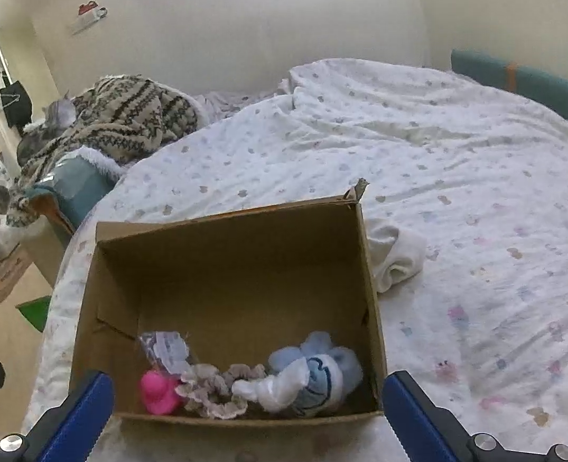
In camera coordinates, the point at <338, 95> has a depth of 47.7 in.
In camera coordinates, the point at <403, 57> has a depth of 62.2 in.
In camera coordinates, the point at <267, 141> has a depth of 37.6 in.
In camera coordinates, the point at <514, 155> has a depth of 24.8 in.
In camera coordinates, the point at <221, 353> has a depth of 13.0 in.
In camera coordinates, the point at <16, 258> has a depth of 78.4 in.
